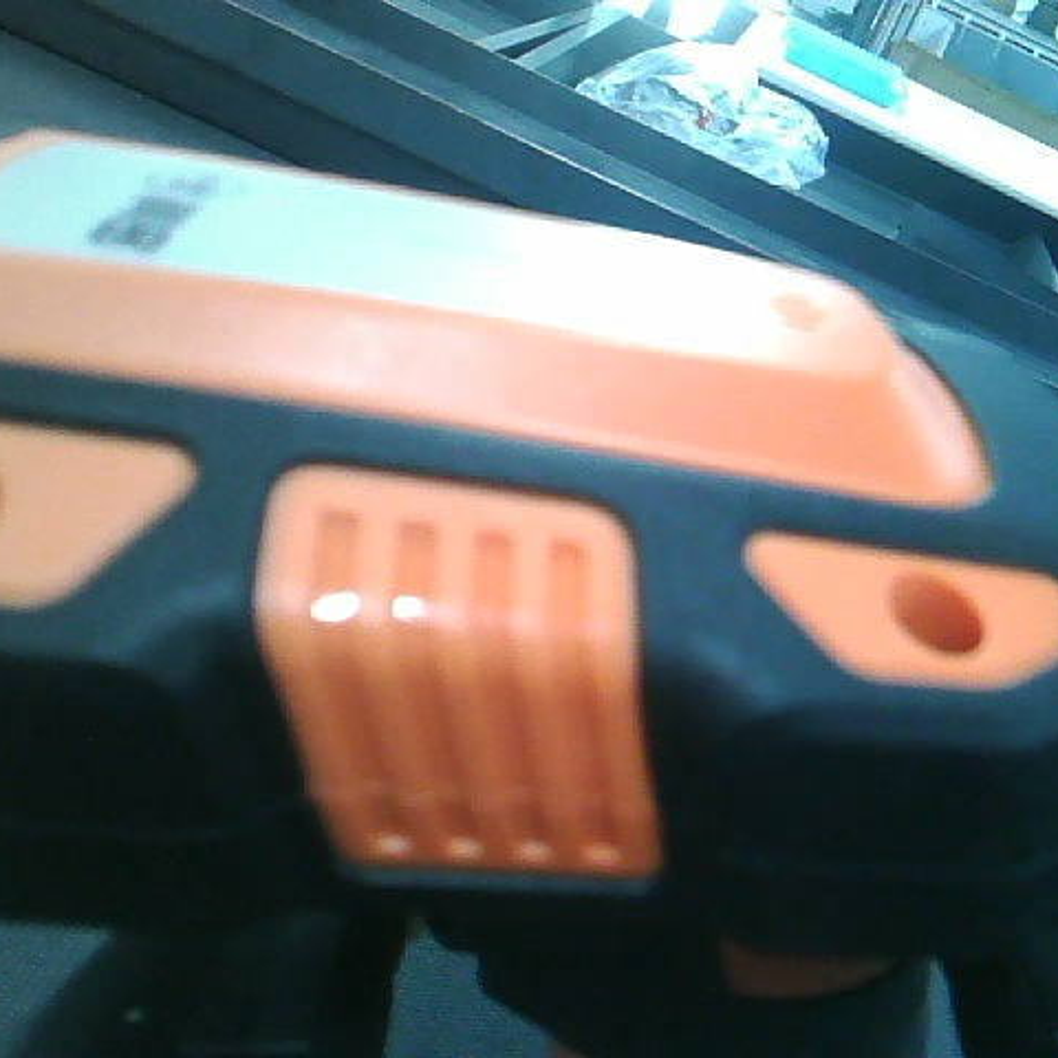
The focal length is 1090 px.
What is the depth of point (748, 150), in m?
1.246
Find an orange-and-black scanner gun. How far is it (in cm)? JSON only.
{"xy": [552, 576], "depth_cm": 5.7}
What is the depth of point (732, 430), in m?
0.066
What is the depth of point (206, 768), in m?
0.057
